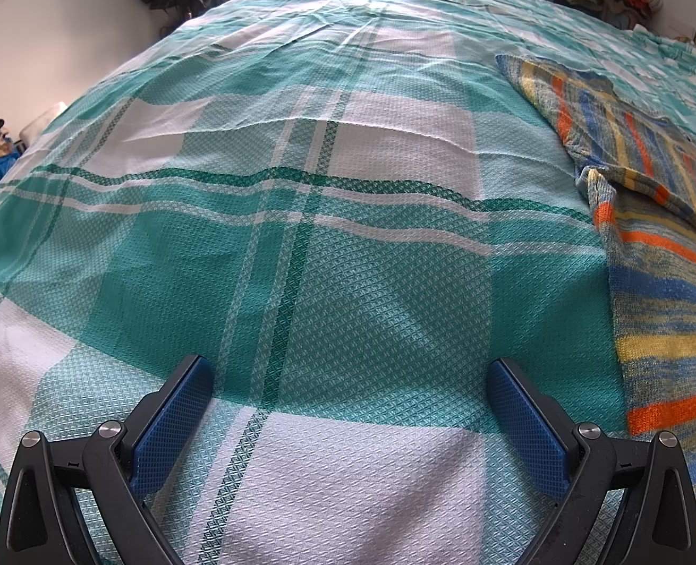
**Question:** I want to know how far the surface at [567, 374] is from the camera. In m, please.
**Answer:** Around 0.087m.

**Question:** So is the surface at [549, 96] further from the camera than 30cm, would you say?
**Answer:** No.

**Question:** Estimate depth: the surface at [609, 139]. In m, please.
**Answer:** Around 0.144m.

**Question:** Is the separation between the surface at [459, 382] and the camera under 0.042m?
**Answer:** No.

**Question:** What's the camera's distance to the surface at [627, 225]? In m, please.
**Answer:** Around 0.104m.

